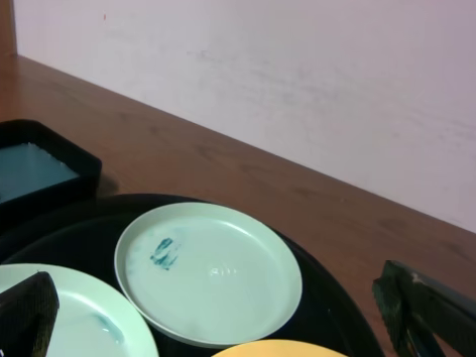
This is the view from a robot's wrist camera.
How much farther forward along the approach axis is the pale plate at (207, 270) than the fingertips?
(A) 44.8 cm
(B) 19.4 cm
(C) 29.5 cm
B

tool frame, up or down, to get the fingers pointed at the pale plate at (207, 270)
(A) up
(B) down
B

